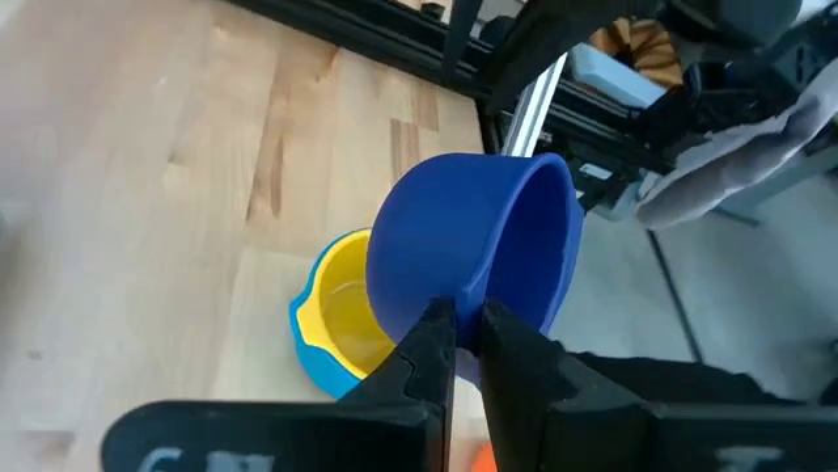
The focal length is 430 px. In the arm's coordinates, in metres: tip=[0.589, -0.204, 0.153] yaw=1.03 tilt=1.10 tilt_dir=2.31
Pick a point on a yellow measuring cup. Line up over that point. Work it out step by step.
Yellow measuring cup: pixel (343, 304)
Spot straight below the gripper: (461, 314)
Offset right in the picture ~ 0.005 m (measured in the arm's xy plane; from this camera angle, the point appears left of the landing spot)
Offset up in the picture ~ 0.067 m
Picture right, in the arm's axes = (cos(yaw), sin(yaw)) = (cos(1.03), sin(1.03)) = (0.515, 0.857)
Picture up, in the arm's axes = (-sin(yaw), cos(yaw)) = (-0.857, 0.515)
Move = offset right * picture right + offset up * picture up = 0.005 * (0.515, 0.857) + 0.067 * (-0.857, 0.515) = (-0.055, 0.039) m
Target = tip + move = (0.589, -0.204) + (-0.055, 0.039) = (0.534, -0.165) m
Distance to move = sqrt((-0.055)**2 + 0.039**2) = 0.067 m
Lined up before moving (within 0.02 m)? 0.067 >= 0.02, so no
